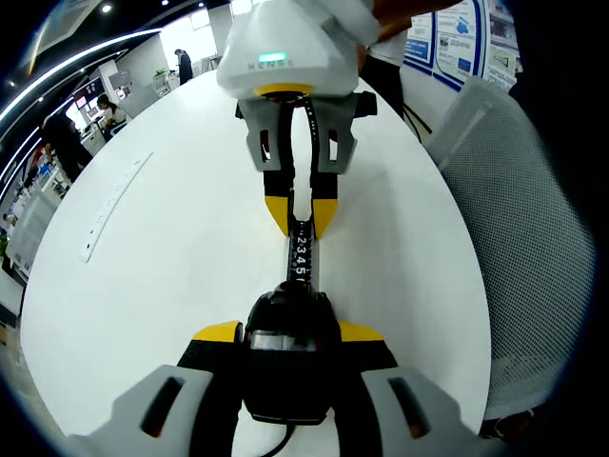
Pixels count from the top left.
the surface at [342, 248] z distance from camera ... 189 mm.
distance from camera to the blade located at [300, 251] ... 180 mm.
the black tape measure case located at [290, 344] observed depth ... 75 mm.
closer: the surface at [461, 249] or the surface at [368, 133] ... The surface at [461, 249].
the surface at [276, 124] vs the surface at [398, 188] nearer camera ... The surface at [276, 124].
the surface at [243, 111] camera range ... 132 mm.
Euclidean the blade located at [300, 251]–the black tape measure case located at [290, 344] ... 110 mm.
the surface at [461, 249] distance from the surface at [398, 188] ... 113 mm.
